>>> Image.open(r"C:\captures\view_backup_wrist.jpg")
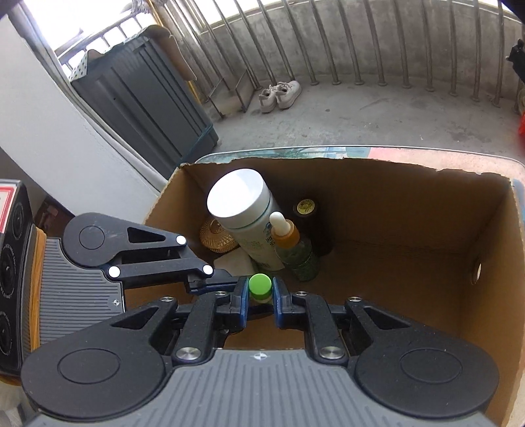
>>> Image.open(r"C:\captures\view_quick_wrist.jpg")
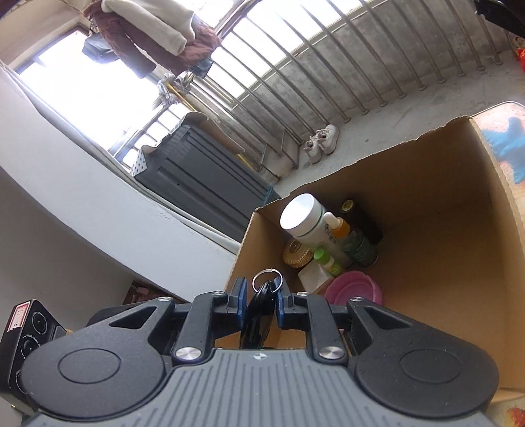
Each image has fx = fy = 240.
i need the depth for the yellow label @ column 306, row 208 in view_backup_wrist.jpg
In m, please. Along the camera's viewing axis, the yellow label @ column 306, row 208 in view_backup_wrist.jpg is 0.189 m out.
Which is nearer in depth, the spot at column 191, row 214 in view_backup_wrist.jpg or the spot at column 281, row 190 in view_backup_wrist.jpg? The nearer to the camera, of the spot at column 191, row 214 in view_backup_wrist.jpg and the spot at column 281, row 190 in view_backup_wrist.jpg, is the spot at column 281, row 190 in view_backup_wrist.jpg.
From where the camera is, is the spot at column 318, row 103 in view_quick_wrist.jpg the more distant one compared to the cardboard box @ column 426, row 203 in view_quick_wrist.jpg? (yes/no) yes
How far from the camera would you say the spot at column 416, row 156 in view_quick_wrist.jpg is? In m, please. The spot at column 416, row 156 in view_quick_wrist.jpg has a depth from the camera of 0.190 m.
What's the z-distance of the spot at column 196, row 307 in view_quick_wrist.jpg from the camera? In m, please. In camera coordinates, the spot at column 196, row 307 in view_quick_wrist.jpg has a depth of 0.084 m.
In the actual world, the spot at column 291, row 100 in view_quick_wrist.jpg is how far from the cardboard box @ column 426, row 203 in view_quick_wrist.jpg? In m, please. From the spot at column 291, row 100 in view_quick_wrist.jpg to the cardboard box @ column 426, row 203 in view_quick_wrist.jpg it is 1.501 m.
